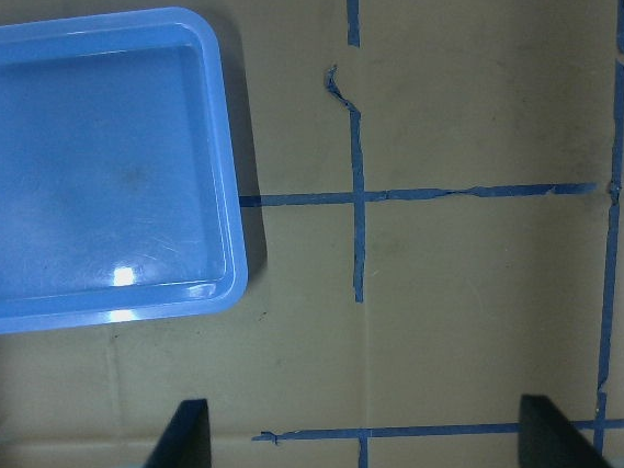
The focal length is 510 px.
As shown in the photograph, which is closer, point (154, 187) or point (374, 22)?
point (374, 22)

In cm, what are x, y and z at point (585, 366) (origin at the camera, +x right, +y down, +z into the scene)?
(26.9, 13.1, 49.4)

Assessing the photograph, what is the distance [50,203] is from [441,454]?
1.493ft

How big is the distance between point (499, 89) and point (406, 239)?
160 millimetres

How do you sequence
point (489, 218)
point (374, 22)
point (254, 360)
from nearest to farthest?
1. point (374, 22)
2. point (489, 218)
3. point (254, 360)

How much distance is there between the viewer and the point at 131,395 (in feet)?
1.697

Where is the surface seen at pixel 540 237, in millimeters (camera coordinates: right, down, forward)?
(215, 3, 471)

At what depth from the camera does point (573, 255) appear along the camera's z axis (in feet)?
1.555

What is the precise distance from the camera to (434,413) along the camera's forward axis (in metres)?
0.509

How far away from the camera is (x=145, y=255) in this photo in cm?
48.9

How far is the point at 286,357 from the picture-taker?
503mm

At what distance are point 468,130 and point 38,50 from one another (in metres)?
0.385

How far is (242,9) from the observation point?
442 mm

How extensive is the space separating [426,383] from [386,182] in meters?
0.204

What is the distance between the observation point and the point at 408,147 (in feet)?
1.509

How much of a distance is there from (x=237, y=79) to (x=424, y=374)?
0.333m

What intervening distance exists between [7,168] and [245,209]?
0.736 feet

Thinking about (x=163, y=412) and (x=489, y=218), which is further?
(x=163, y=412)

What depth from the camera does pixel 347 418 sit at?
51.3 centimetres

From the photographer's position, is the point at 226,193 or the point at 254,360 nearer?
the point at 226,193

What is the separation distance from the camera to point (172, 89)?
458mm

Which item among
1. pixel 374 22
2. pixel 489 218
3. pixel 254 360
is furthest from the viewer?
pixel 254 360

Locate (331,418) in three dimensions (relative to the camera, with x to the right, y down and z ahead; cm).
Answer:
(2.0, 18.5, 51.3)
